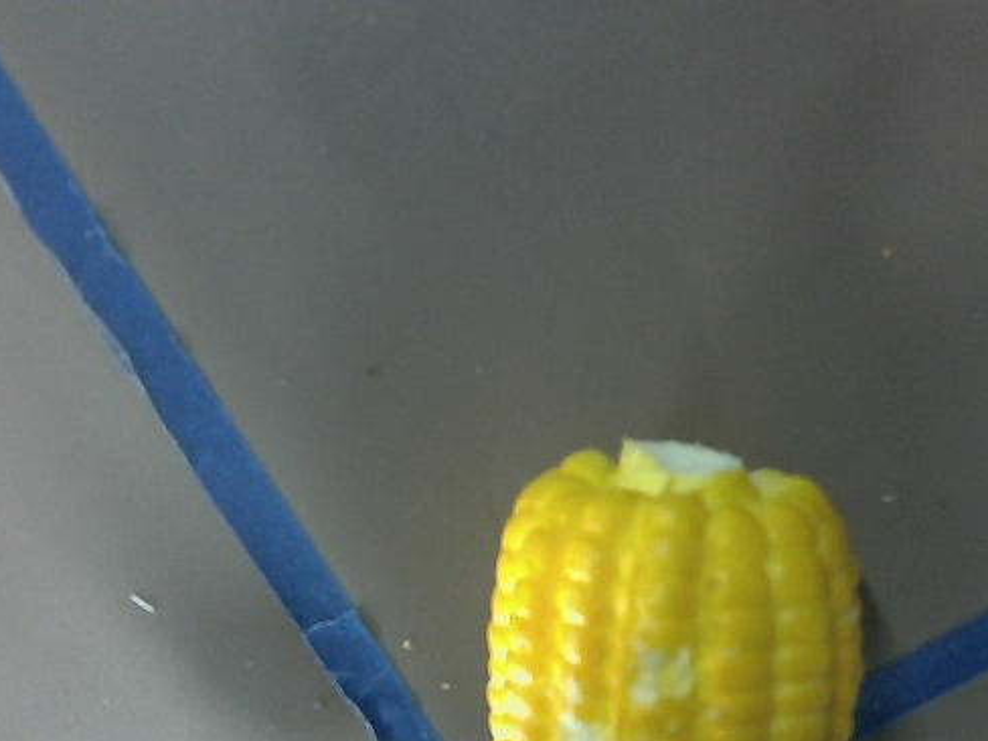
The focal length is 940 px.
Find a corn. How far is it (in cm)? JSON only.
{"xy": [675, 632], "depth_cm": 11.0}
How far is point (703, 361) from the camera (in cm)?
15.1
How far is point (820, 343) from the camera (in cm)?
15.1
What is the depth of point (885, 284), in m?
0.149
